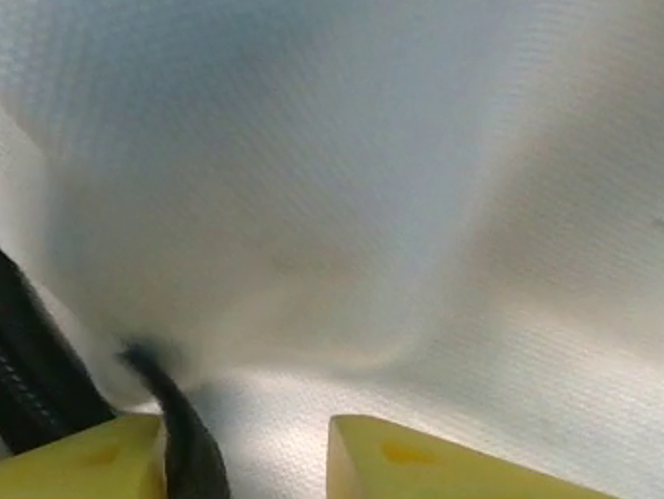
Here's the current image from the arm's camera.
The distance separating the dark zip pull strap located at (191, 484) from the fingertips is 0.8 centimeters.
